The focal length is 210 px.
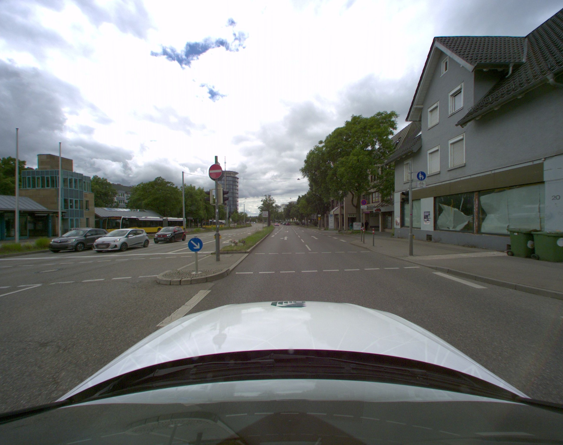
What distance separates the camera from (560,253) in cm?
700

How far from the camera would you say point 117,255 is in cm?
1173

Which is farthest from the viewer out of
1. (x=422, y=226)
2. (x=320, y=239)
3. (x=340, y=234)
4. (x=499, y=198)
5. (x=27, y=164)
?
(x=27, y=164)

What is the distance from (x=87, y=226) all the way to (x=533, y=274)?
45.1 m

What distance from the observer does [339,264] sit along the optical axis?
7518 mm

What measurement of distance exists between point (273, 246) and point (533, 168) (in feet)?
40.4

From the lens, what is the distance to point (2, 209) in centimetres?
2179

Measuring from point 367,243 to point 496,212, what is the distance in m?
6.43

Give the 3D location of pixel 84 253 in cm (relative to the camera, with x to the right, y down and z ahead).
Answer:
(-1262, 202, 1321)

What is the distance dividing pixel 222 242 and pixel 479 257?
56.1ft

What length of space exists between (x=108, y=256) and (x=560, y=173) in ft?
65.0

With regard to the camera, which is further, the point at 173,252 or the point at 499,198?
the point at 173,252

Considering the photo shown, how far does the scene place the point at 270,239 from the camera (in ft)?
68.4

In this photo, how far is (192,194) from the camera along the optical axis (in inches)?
2887

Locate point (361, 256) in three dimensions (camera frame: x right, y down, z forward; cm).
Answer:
(332, 154, 925)

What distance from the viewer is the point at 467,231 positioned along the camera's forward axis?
1108 centimetres

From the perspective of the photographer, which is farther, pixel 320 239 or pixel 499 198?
pixel 320 239

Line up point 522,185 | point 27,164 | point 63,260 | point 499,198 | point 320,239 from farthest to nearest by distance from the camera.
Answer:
point 27,164 > point 320,239 > point 63,260 > point 499,198 > point 522,185

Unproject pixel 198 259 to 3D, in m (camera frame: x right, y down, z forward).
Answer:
(-3.82, 1.66, 9.21)

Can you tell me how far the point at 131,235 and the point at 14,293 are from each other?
11.2 metres

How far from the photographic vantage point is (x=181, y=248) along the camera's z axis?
14959mm

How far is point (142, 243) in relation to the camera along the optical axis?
626 inches

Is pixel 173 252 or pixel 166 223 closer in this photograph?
pixel 173 252
